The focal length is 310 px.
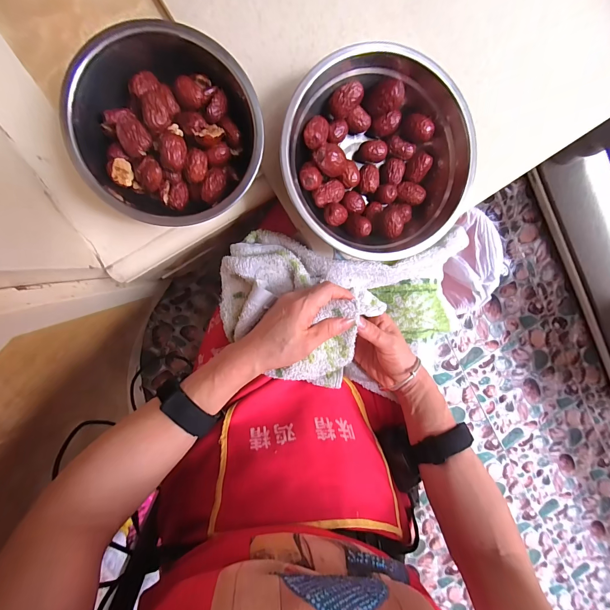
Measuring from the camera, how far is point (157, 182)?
0.300 metres

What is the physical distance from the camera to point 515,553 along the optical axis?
0.282 metres

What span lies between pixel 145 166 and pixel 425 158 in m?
0.283

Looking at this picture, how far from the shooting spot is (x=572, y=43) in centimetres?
37.7

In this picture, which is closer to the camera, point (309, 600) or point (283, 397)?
point (309, 600)

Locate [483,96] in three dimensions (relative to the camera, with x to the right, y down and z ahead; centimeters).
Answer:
(21.2, -24.8, 37.1)

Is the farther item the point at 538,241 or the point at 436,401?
the point at 538,241

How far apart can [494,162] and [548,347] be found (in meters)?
0.783

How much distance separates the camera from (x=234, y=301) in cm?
35.6

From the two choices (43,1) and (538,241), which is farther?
(538,241)

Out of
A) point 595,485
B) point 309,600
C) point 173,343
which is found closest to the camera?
point 309,600

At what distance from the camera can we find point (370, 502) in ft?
1.010

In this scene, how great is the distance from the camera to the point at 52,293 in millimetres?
272

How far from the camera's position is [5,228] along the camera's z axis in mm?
250

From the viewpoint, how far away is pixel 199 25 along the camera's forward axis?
0.311 metres

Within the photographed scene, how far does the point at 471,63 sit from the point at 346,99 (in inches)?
7.42

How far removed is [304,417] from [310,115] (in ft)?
1.043

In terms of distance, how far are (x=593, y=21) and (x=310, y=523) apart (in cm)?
64.9

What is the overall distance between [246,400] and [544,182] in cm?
91.5

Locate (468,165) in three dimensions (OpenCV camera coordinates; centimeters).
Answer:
(16.5, -14.1, 31.4)

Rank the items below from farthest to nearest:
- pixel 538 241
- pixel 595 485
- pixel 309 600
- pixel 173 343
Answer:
1. pixel 595 485
2. pixel 538 241
3. pixel 173 343
4. pixel 309 600

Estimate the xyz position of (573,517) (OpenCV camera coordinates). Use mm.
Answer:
(884, 700, 1025)

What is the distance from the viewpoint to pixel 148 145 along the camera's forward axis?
0.288 meters
